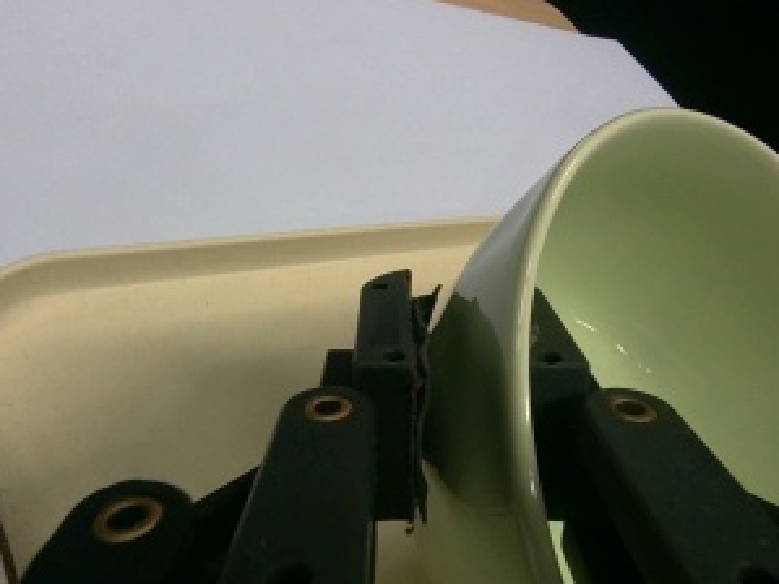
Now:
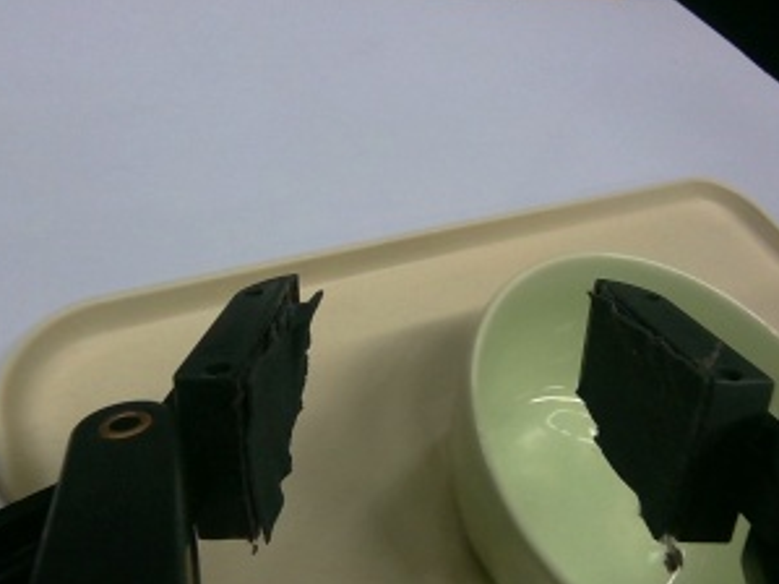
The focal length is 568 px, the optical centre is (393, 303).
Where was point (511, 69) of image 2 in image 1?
[477, 81]
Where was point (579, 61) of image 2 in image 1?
[537, 84]
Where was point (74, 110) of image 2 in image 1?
[31, 50]
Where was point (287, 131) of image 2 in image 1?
[261, 108]
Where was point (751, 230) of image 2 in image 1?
hidden
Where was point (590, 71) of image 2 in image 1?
[546, 95]
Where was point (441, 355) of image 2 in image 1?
hidden
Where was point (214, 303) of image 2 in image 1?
[185, 273]
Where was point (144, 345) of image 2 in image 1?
[107, 309]
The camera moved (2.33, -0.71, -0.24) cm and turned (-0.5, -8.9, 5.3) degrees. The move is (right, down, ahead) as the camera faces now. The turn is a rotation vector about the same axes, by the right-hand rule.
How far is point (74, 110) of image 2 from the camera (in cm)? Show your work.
Same point in image 1: (31, 50)
Lens distortion: small
With the camera's turn undone = (31, 50) rotated by (0.5, 8.9, -5.3) degrees = (124, 93)
Disparity in x = 124 - 74 = 50 px
Pixels from centre = 124 - 393 = -269 px
Depth = (focal length × move right - pixels from centre × move ahead) / disparity = (568 × 2.33 - (-269) × (-0.24)) / 50 = (1323.44 - 64.56) / 50 = 1258.88 / 50 = 25.2 cm
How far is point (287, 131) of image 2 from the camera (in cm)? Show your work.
Same point in image 1: (261, 108)
Lens distortion: small
With the camera's turn undone = (261, 108) rotated by (0.5, 8.9, -5.3) degrees = (334, 116)
Disparity in x = 334 - 287 = 47 px
Pixels from centre = 334 - 393 = -59 px
Depth = (focal length × move right - pixels from centre × move ahead) / disparity = (568 × 2.33 - (-59) × (-0.24)) / 47 = (1323.44 - 14.16) / 47 = 1309.28 / 47 = 27.9 cm
